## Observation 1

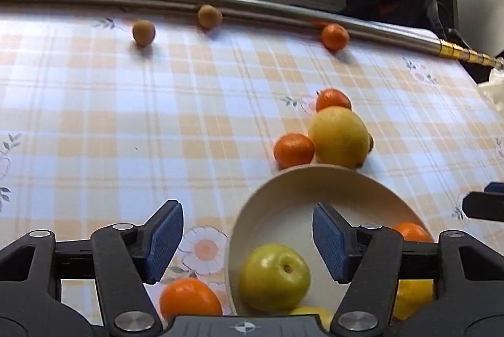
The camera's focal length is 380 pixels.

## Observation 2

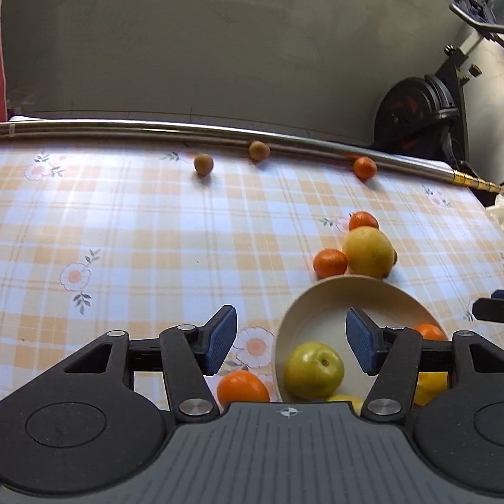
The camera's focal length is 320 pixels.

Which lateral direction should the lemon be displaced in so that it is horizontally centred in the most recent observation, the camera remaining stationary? left
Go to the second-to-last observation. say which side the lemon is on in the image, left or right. right
